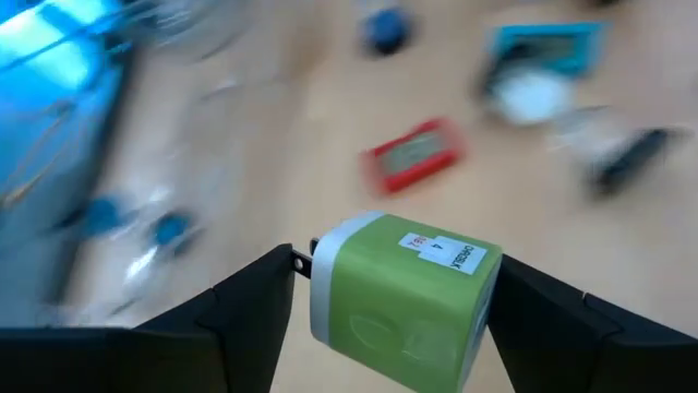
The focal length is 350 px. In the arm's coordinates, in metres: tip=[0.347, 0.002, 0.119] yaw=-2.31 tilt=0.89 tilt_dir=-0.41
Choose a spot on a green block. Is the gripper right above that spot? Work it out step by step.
Green block: pixel (402, 300)
Spot straight below the gripper: (384, 261)
Gap right in the image ~ 0.011 m
Gap up in the image ~ -0.018 m
Image right, in the arm's axes = (cos(yaw), sin(yaw)) = (cos(-2.31), sin(-2.31)) = (-0.674, -0.739)
Image up, in the arm's axes = (-sin(yaw), cos(yaw)) = (0.739, -0.674)
Move = gap right * image right + gap up * image up = 0.011 * (-0.674, -0.739) + (-0.018) * (0.739, -0.674) = (-0.021, 0.004) m
Goal = tip + move = (0.347, 0.002) + (-0.021, 0.004) = (0.326, 0.006) m
Length of the move = sqrt((-0.021)**2 + 0.004**2) = 0.021 m
Lined up (within 0.02 m)? 0.021 >= 0.02, so no
